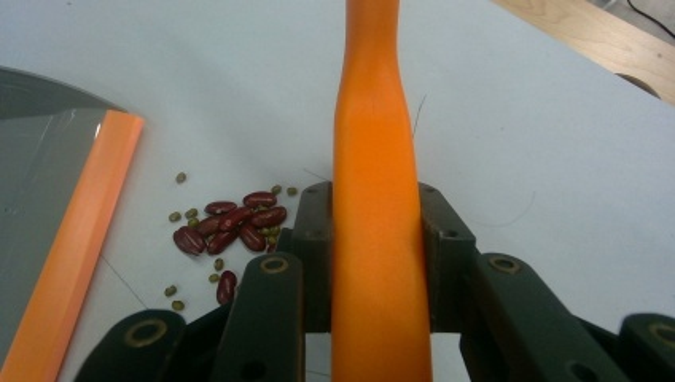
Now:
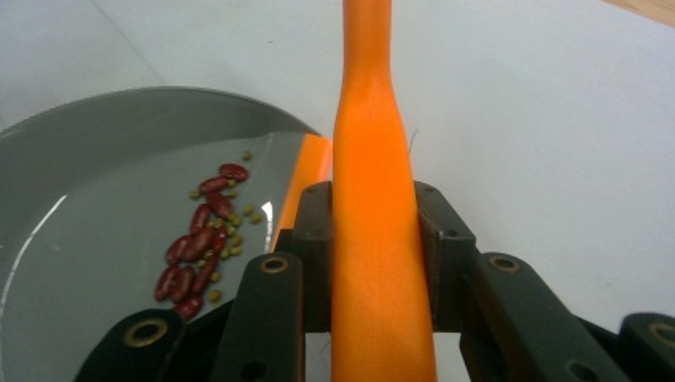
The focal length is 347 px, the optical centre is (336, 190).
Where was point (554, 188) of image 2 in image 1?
hidden
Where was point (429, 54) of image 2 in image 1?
[247, 18]
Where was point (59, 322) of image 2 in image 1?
out of view
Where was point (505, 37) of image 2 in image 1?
out of view
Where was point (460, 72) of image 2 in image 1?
[276, 38]
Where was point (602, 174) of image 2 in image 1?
hidden
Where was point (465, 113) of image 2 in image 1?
[272, 83]
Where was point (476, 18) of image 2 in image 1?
out of view
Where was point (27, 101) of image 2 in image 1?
out of view
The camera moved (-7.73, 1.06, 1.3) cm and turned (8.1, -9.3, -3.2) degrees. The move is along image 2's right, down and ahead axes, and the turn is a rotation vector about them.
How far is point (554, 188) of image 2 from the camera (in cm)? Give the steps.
Match in image 1: hidden, so can't triangulate
Depth ~ 17.4 cm
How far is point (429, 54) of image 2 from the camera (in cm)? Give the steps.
Match in image 1: (247, 18)
Lens distortion: small
With the camera's turn undone = (247, 18) rotated by (-8.1, 9.3, 3.2) degrees = (316, 76)
Disparity in x = 316 - 429 = -113 px
Pixels from centre = 316 - 336 = -20 px
Depth = (focal length * move right - pixels from centre * move ahead) / disparity = (347 * (-7.73) - (-20) * 1.3) / (-113) = (-2682.31 - (-26)) / (-113) = -2656.31 / (-113) = 23.5 cm
